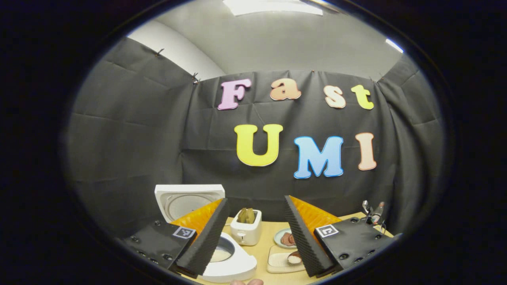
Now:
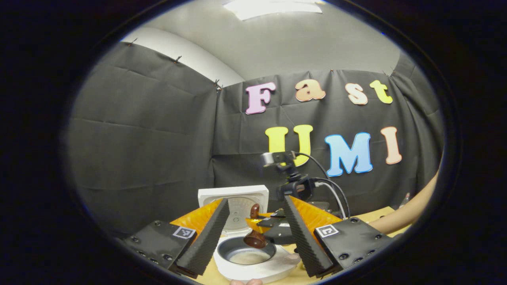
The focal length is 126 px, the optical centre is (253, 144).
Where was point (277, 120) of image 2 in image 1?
[248, 118]
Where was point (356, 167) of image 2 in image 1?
[326, 170]
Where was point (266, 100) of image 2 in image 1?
[239, 97]
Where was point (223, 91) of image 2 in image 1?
[200, 85]
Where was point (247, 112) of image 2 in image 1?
[219, 108]
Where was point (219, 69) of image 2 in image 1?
[201, 62]
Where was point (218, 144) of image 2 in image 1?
[187, 139]
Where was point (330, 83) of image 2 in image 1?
[308, 84]
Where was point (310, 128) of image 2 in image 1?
[280, 128]
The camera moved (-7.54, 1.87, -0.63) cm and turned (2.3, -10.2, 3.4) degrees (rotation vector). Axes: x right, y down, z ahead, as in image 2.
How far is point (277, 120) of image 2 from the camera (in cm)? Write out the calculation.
In image 1: (248, 118)
Lens distortion: small
Corrected for the turn = (248, 118) rotated by (-2.3, 10.2, -3.4) degrees = (269, 123)
Disparity in x = 269 - 277 = -8 px, too small to triangulate
Depth by eye ≈ 98.5 cm
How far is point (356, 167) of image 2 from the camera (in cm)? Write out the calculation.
In image 1: (326, 170)
Lens distortion: too large to triangulate
Depth by eye ≈ 62.9 cm
